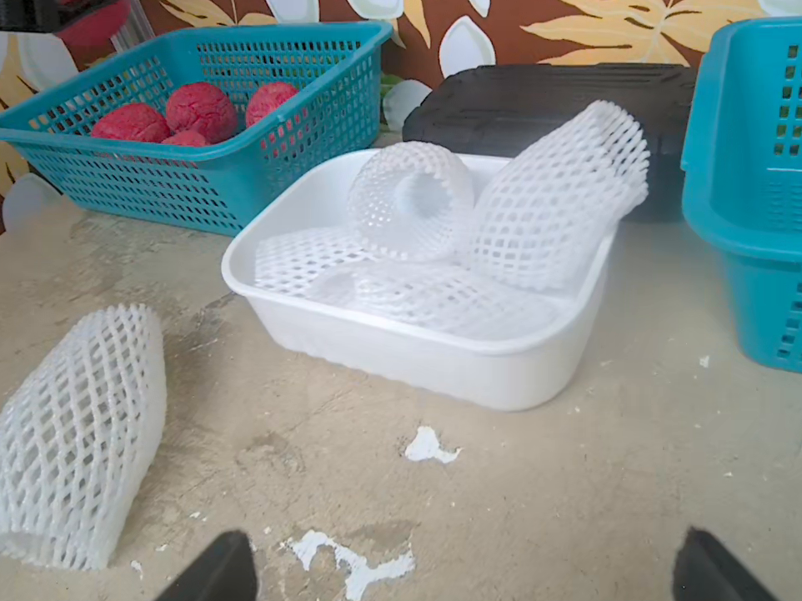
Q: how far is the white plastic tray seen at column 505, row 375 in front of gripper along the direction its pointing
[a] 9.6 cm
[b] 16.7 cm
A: [b] 16.7 cm
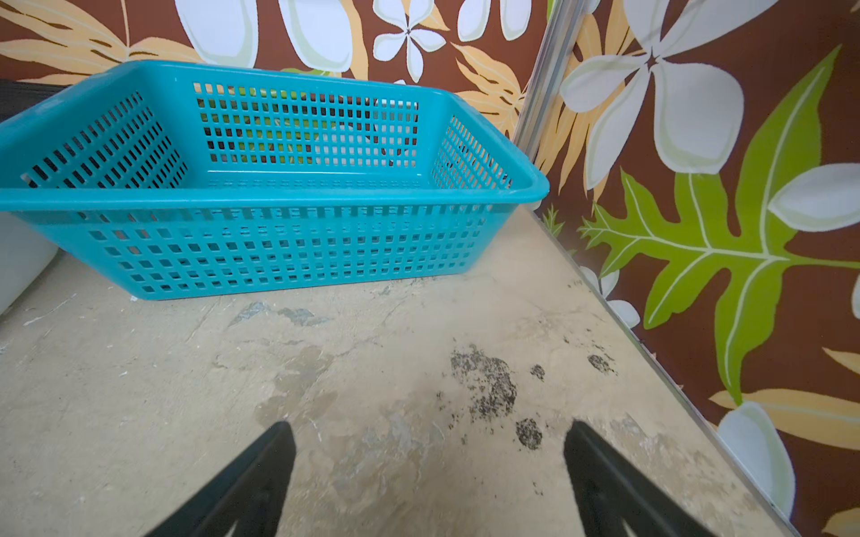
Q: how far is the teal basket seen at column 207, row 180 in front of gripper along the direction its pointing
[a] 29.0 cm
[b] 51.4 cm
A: [a] 29.0 cm
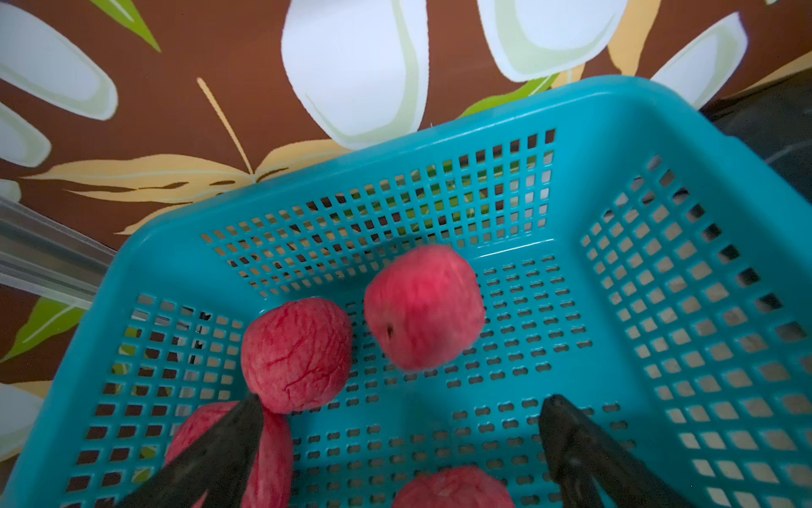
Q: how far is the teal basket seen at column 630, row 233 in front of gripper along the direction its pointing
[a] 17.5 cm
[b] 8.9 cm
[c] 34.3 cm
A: [b] 8.9 cm
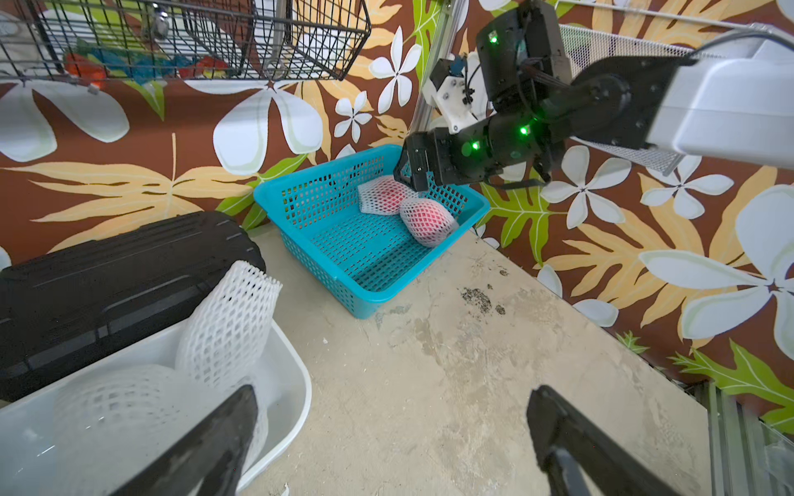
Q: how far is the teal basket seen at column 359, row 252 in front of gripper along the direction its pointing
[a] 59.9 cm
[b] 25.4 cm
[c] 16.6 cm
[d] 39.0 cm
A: [d] 39.0 cm
